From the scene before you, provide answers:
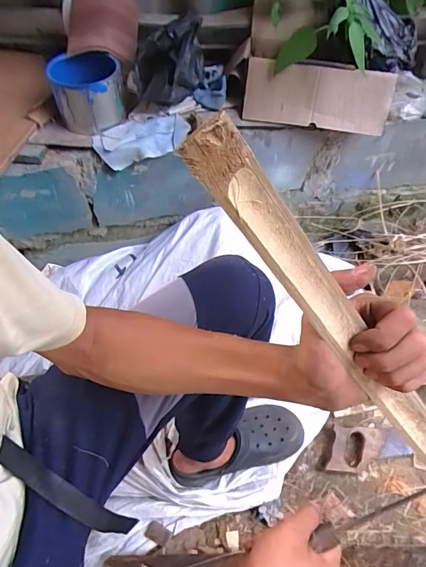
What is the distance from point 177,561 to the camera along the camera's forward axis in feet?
2.391

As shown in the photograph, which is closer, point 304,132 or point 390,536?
point 390,536

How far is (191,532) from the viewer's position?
0.785 meters

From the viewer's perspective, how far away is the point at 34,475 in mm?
435

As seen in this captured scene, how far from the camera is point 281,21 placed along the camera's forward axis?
958mm

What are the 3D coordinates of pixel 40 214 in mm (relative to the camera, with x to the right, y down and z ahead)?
(-433, -173, 989)

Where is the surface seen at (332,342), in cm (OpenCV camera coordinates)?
(8.7, 4.3, 28.5)

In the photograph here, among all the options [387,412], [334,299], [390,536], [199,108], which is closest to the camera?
[334,299]

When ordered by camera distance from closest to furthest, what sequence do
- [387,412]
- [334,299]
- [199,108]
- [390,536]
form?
1. [334,299]
2. [387,412]
3. [390,536]
4. [199,108]

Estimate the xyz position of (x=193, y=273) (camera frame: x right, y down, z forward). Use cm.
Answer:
(-2.4, -1.2, 49.2)

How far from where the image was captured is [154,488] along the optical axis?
796mm

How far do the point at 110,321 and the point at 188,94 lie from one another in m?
0.706

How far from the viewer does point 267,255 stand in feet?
0.793

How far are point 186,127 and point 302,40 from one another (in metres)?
0.307

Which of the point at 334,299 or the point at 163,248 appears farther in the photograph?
the point at 163,248

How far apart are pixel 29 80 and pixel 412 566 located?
1.392 meters

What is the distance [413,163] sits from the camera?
1078 millimetres

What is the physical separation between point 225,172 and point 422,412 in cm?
28.4

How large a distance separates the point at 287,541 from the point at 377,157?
0.967m

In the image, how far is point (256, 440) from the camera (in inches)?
31.05

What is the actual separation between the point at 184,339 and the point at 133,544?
61.2cm

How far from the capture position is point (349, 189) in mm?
1110
